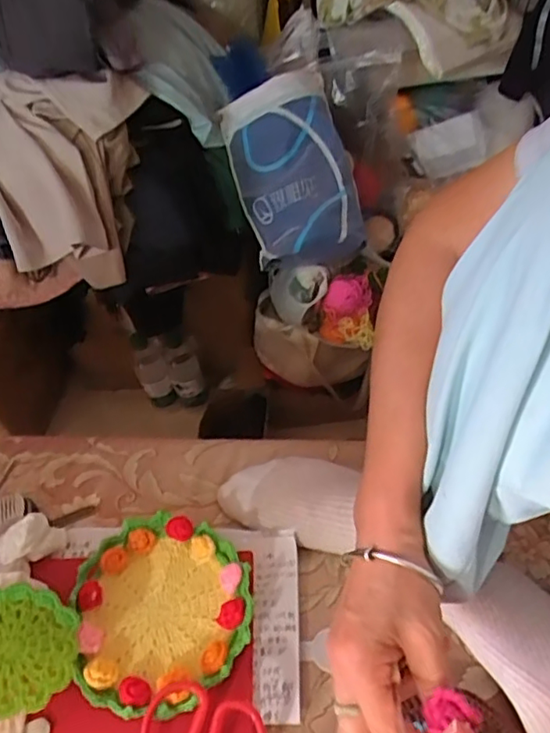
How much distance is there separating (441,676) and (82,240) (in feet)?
2.33

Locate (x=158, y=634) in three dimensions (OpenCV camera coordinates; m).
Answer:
(-0.092, 0.211, 0.465)

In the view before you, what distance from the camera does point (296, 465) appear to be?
57.6 cm

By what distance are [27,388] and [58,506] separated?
2.365 feet

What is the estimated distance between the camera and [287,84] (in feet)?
3.00

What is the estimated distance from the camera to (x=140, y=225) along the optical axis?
0.86 meters

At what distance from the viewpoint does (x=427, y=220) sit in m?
0.40

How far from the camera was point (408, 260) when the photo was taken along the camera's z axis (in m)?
0.40

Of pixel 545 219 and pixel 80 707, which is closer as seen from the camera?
pixel 545 219

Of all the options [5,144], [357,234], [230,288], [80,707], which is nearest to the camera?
[80,707]

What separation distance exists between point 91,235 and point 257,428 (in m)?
0.46

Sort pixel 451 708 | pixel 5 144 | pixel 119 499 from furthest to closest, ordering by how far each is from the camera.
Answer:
pixel 5 144 → pixel 119 499 → pixel 451 708

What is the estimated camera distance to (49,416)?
1321 mm

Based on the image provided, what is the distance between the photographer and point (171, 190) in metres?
0.91

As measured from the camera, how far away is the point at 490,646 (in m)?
0.43

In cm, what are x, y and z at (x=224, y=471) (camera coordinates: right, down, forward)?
(-5.1, 10.5, 59.3)

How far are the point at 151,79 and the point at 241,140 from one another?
16.3cm

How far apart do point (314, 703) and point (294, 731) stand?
0.02 meters

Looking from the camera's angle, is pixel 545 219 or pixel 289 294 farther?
pixel 289 294

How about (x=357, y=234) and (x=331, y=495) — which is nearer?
(x=331, y=495)

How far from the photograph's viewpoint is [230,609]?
0.46m

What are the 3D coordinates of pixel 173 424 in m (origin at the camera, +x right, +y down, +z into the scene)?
(-0.253, 0.145, 1.478)

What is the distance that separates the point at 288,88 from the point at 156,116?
20.7 centimetres
